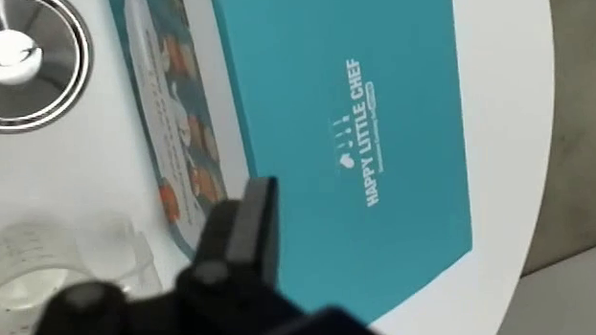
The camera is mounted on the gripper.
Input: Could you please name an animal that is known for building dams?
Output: The beaver
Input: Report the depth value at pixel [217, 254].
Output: 12.8 centimeters.
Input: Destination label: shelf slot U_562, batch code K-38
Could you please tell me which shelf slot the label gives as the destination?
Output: U_562
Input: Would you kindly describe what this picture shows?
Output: A black gripper is above a white table with a teal Happy Little Chef box, a shiny metal lid and a clear plastic measuring cup.
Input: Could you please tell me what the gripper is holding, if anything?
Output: Nothing
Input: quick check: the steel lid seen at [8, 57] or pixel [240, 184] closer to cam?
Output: Pixel [240, 184].
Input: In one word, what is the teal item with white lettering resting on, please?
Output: Table
